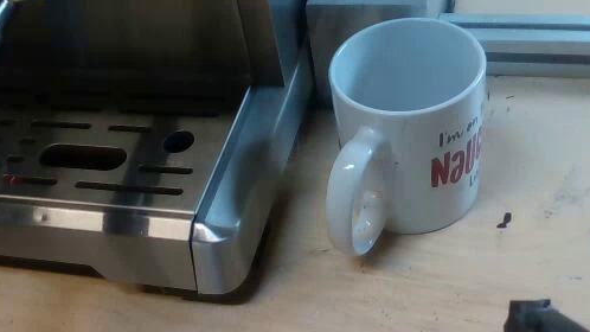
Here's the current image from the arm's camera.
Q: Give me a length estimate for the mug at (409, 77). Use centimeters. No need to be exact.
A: 12 centimeters.
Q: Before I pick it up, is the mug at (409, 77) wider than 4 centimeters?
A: Yes.
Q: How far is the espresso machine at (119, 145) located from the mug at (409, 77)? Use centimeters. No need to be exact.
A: 18 centimeters.
